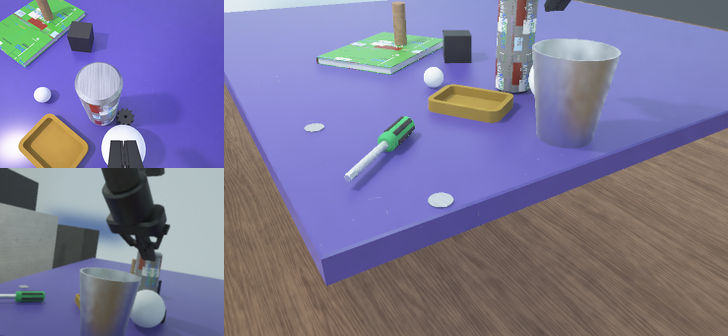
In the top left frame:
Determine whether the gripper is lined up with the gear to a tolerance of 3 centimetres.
No.

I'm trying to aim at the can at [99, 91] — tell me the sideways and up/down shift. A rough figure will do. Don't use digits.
Two centimetres to the left, four centimetres up.

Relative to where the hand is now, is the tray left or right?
Left.

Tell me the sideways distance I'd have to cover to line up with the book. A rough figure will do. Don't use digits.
Twenty centimetres to the left.

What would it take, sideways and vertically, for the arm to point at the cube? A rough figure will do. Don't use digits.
Eight centimetres to the left, eight centimetres up.

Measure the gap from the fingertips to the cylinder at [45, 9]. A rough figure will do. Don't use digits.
Thirty-four centimetres.

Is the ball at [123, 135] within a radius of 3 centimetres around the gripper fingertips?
No.

